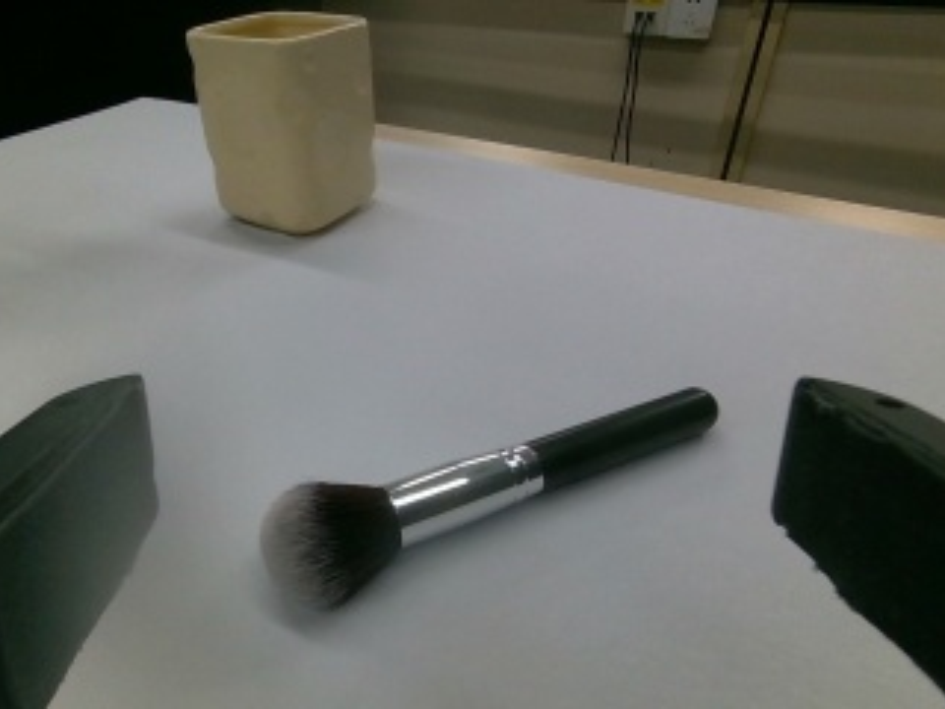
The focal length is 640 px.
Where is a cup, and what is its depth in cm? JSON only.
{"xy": [284, 87], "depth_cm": 32.5}
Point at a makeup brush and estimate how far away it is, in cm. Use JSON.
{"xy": [338, 527], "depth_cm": 17.8}
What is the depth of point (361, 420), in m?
0.246
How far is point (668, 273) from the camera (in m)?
0.332
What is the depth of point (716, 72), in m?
1.309
